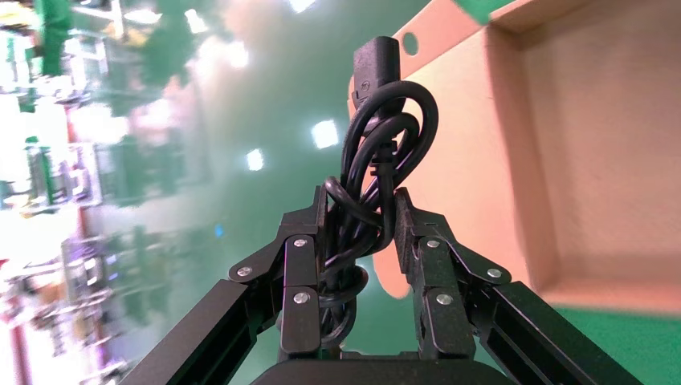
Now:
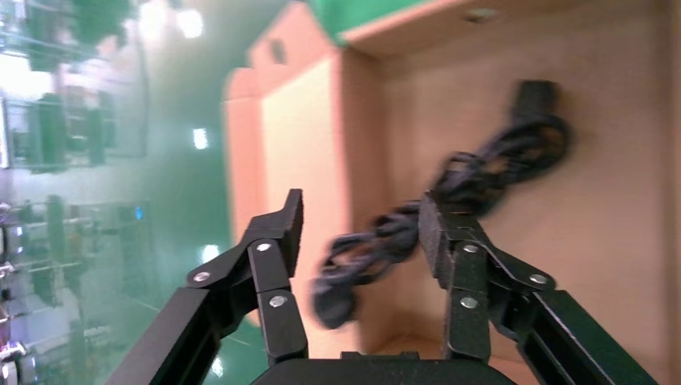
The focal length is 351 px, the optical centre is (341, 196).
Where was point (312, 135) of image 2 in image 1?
[450, 113]
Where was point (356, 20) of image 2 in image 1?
[482, 4]
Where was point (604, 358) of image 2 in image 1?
on the gripper
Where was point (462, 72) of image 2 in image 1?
[606, 28]
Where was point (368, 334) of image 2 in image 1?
[536, 277]
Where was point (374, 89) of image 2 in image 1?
[513, 60]
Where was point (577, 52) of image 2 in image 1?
out of view
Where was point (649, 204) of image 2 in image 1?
out of view
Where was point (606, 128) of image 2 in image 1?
out of view
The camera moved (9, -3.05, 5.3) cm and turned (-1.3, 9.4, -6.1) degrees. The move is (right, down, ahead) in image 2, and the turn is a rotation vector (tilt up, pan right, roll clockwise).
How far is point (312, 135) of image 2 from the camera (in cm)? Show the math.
In image 1: (450, 113)
Lens distortion: small
Without the rotation = (450, 113) rotated by (1.3, -9.4, 6.1) degrees = (398, 117)
Shift in x = 398 - 312 = 86 px
Pixels from centre = 398 - 341 = 57 px
Depth = (focal length * move right - pixels from centre * move ahead) / shift = (351 * 9 - 57 * 5.3) / 86 = (3159 - 302.1) / 86 = 2856.9 / 86 = 33.2 cm
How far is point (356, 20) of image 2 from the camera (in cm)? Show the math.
In image 1: (482, 4)
Lens distortion: small
Without the rotation = (482, 4) rotated by (1.3, -9.4, 6.1) degrees = (439, 17)
Shift in x = 439 - 356 = 83 px
Pixels from centre = 439 - 341 = 98 px
Depth = (focal length * move right - pixels from centre * move ahead) / shift = (351 * 9 - 98 * 5.3) / 83 = (3159 - 519.4) / 83 = 2639.6 / 83 = 31.8 cm
